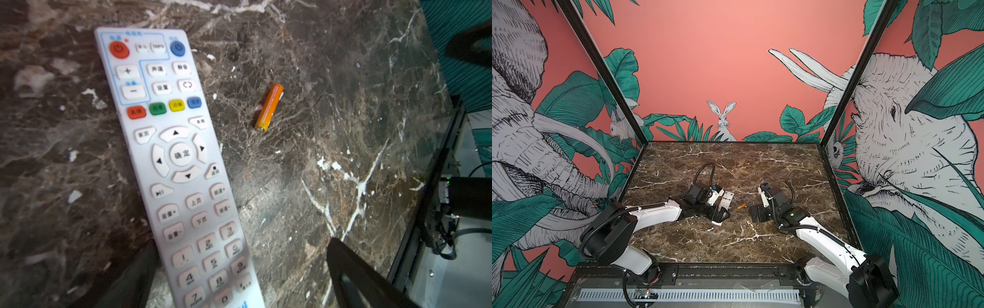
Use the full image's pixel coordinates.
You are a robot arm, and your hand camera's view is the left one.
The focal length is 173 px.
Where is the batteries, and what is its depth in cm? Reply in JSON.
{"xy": [268, 108], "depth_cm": 14.4}
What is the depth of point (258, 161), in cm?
14.6
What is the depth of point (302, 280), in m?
0.157
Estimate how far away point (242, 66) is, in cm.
14.7
